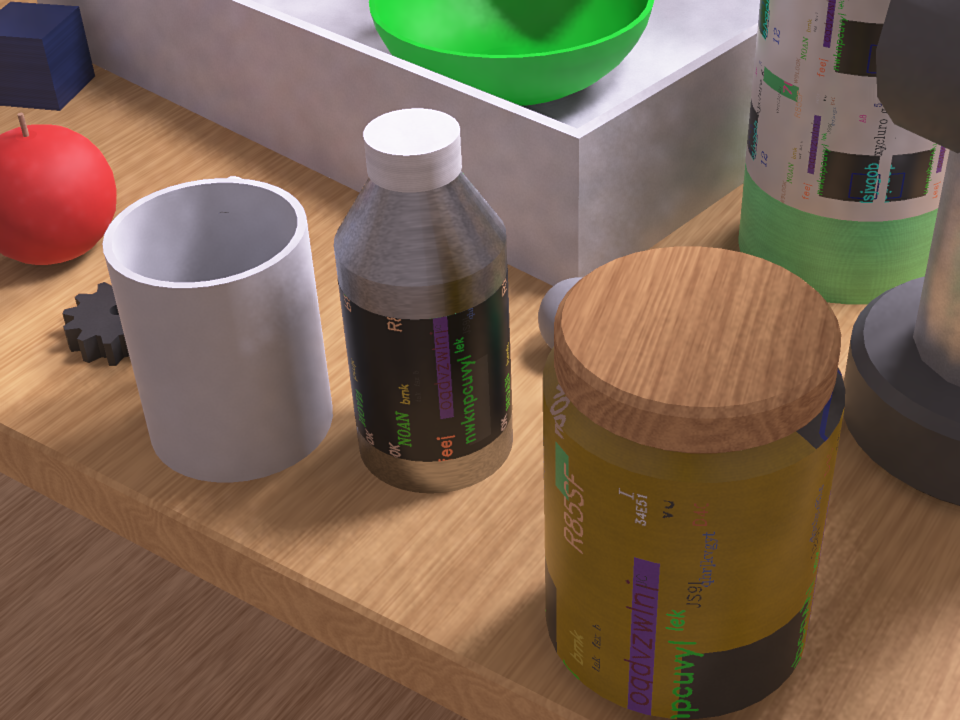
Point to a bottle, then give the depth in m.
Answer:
(425, 310), 0.430 m

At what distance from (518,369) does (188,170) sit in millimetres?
228

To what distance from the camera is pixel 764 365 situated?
1.111 feet

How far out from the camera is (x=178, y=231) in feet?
1.62

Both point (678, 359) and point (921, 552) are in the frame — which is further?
point (921, 552)

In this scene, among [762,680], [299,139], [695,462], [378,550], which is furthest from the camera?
[299,139]

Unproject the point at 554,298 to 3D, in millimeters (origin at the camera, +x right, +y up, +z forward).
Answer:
(28, 23, 520)

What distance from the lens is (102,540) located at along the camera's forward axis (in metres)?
1.70

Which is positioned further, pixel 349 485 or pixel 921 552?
pixel 349 485

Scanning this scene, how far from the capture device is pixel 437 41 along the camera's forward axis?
0.74m

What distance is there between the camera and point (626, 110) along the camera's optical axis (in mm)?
539

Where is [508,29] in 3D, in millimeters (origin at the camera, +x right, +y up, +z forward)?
(16, 183, 754)

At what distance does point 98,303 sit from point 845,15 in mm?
312

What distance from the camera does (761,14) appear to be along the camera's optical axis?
1.723ft

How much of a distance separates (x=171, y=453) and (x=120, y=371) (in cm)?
6.9

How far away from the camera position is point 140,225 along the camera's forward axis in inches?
18.91

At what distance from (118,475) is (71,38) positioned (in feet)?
1.06

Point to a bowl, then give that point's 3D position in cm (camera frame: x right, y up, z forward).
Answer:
[514, 37], at (1.9, 17.8, 75.2)

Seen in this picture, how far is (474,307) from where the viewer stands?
43.7 centimetres
